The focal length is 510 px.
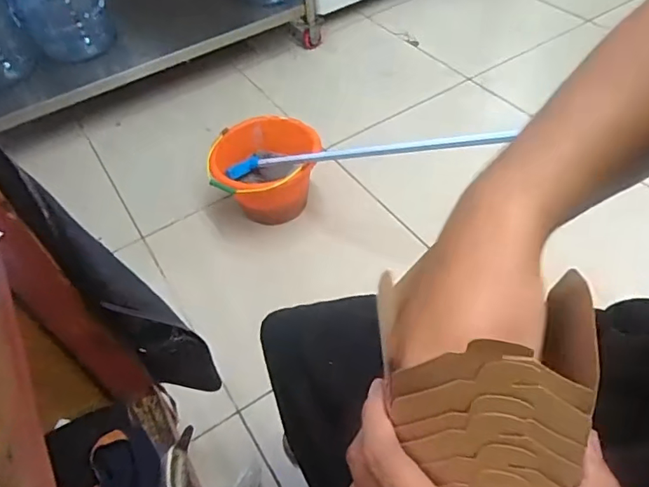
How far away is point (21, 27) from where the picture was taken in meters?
1.509

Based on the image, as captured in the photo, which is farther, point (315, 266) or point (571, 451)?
point (315, 266)

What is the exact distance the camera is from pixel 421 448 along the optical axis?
0.824ft

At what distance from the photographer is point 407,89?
1971 millimetres

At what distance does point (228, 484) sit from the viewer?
101.8 cm

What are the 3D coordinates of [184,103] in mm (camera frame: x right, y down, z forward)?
(-490, -489, 1782)

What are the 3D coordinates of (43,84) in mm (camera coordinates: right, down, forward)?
(-891, -505, 1620)

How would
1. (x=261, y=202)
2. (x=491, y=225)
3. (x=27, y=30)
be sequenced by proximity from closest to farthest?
(x=491, y=225) < (x=261, y=202) < (x=27, y=30)

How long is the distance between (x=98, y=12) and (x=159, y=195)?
0.592 metres

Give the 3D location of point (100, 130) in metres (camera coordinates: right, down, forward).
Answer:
(-0.723, -0.365, 1.650)

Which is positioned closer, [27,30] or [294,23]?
[27,30]

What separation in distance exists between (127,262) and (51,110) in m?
0.597

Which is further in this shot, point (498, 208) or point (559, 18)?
point (559, 18)

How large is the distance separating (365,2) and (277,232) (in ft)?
4.079

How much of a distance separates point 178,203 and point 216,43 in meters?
0.598

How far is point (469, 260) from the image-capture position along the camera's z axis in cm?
28.4

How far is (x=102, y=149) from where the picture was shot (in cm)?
164.9

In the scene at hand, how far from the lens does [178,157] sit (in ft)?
5.654

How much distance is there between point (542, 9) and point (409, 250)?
143.3 cm

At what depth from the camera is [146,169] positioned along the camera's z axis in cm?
168.3

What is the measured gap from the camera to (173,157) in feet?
5.636

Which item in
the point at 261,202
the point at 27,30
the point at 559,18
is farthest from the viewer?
the point at 559,18

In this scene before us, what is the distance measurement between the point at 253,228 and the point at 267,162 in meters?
0.181
